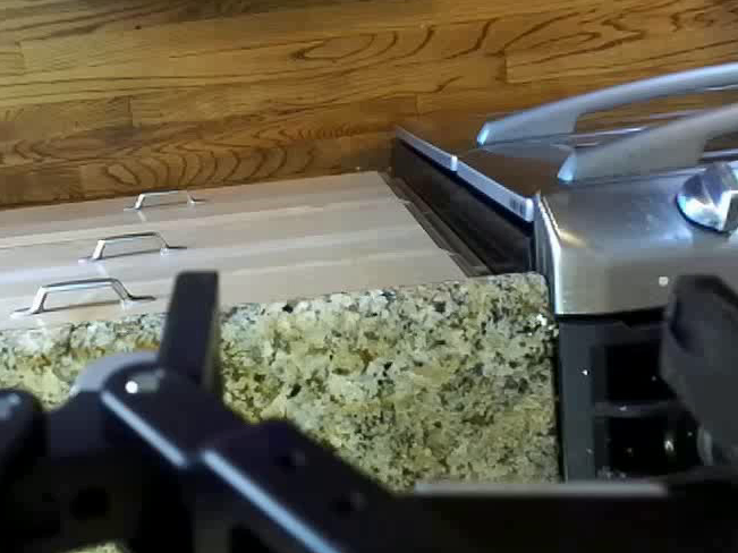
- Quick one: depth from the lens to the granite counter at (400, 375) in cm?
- ~66.1 cm
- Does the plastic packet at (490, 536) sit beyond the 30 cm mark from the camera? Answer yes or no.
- Not found
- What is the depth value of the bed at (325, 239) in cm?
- Not in view
